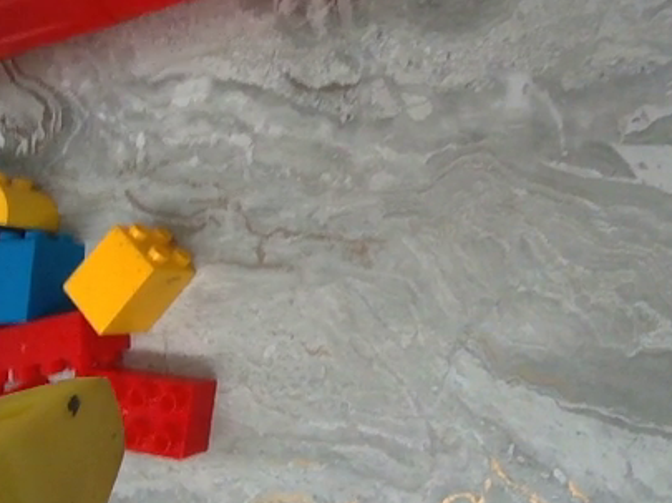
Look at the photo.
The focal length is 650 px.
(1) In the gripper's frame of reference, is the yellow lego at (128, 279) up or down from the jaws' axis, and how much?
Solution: Go 9.8 cm down.
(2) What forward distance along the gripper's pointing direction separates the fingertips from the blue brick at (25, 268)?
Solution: 18.3 cm ahead.
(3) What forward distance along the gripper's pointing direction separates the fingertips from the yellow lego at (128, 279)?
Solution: 16.7 cm ahead.
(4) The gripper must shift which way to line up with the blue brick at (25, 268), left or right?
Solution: Pretty sure it's left.
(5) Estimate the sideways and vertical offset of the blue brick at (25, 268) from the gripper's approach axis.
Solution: Go 19.2 cm to the left and 10.3 cm down.
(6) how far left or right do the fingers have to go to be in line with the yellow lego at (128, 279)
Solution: From here, 13.5 cm to the left.
